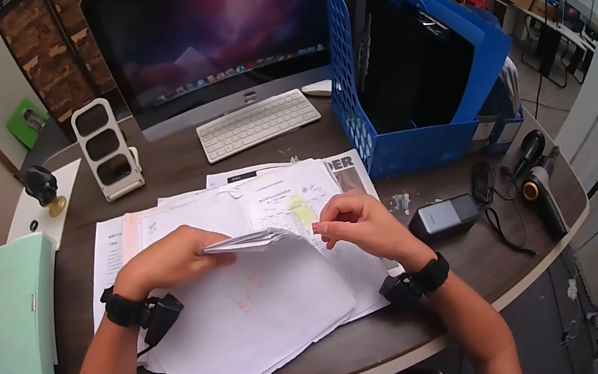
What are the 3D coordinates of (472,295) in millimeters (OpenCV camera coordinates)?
(231, 136, 285)

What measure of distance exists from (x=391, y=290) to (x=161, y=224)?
39.7 cm

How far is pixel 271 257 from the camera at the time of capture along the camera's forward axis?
0.357m

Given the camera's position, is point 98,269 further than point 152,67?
No

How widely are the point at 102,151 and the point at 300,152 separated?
0.446 meters

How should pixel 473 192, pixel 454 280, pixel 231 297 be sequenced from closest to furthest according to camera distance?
pixel 454 280
pixel 231 297
pixel 473 192

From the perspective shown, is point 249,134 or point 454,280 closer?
point 454,280

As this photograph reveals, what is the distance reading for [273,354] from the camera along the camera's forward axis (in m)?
0.325

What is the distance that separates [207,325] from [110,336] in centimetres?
14.3

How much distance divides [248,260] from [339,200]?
14.4 centimetres

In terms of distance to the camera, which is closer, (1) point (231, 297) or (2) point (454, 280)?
(2) point (454, 280)

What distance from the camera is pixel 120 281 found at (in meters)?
0.249

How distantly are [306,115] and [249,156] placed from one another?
17.2 centimetres

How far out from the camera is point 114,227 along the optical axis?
469mm

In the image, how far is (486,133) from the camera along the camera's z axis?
1.666 ft

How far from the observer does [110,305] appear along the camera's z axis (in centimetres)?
23.0

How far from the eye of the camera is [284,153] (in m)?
0.582

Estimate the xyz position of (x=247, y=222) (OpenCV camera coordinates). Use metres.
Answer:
(-0.083, 0.057, 0.440)

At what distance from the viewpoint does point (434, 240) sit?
44.9 cm

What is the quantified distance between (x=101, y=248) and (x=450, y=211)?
0.666 metres

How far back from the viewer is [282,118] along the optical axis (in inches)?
24.83

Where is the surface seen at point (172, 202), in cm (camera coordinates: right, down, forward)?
(-23.9, 2.8, 48.2)

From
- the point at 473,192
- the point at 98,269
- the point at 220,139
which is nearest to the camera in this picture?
the point at 98,269
